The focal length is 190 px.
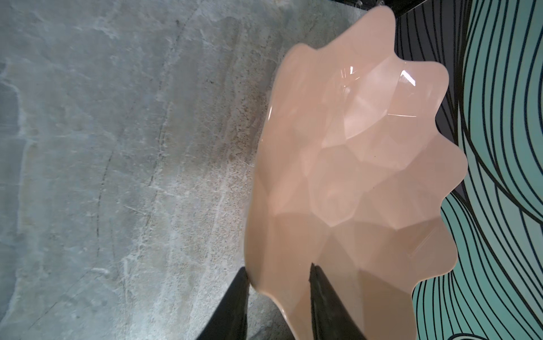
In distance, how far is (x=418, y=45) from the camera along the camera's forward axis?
23.8 cm

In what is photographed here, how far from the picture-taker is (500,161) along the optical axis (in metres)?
0.197

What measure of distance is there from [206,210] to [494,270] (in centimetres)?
31.6

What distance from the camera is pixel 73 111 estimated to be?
0.370ft

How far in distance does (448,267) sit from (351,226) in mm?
92

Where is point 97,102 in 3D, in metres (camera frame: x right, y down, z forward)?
(-0.111, -0.038, 0.118)

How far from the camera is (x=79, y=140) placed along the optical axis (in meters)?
0.114

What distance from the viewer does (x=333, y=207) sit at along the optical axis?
0.205 m

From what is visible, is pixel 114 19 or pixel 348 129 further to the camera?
pixel 348 129

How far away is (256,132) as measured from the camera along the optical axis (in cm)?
17.1

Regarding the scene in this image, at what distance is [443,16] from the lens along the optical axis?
21.9 cm

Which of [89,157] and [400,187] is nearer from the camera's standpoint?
[89,157]

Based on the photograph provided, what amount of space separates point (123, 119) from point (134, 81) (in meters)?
0.025

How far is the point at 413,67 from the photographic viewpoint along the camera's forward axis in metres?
0.175

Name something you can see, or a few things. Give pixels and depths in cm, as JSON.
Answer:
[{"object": "fruit bowl", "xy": [352, 162], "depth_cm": 20.9}]

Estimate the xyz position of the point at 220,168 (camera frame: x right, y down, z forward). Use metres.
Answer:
(-0.046, 0.000, 0.156)

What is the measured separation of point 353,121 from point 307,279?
0.477 feet

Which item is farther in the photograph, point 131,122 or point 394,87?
point 394,87
